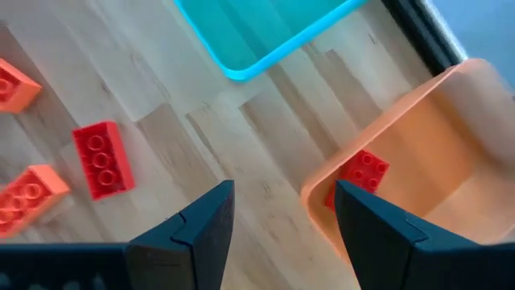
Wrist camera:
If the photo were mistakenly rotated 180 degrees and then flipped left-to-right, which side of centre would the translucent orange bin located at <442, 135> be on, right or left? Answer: right
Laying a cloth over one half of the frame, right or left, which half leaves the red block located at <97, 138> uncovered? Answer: right
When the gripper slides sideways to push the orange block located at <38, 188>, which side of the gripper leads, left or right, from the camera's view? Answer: left
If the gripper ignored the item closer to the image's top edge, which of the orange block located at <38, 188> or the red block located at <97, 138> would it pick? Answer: the orange block
